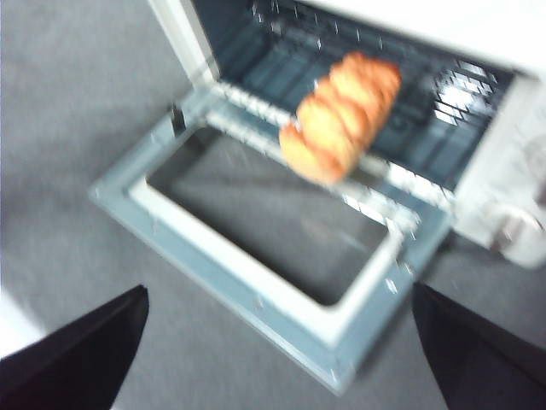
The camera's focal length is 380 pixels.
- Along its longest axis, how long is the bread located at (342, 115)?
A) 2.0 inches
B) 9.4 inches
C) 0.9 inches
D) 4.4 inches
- D
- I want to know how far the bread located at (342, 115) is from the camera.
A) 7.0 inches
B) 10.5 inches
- B
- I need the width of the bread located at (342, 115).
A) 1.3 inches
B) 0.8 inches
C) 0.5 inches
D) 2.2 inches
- D
